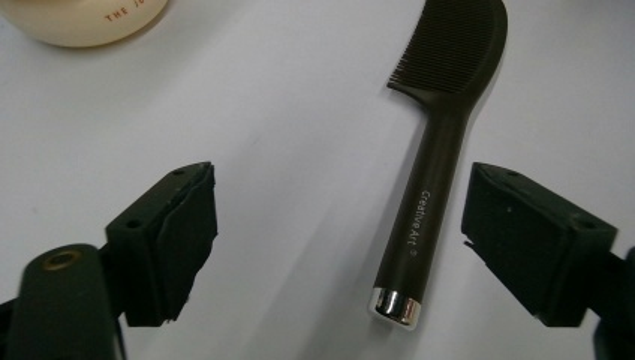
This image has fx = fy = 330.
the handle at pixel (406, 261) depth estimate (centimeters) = 13
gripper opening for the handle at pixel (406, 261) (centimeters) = 2
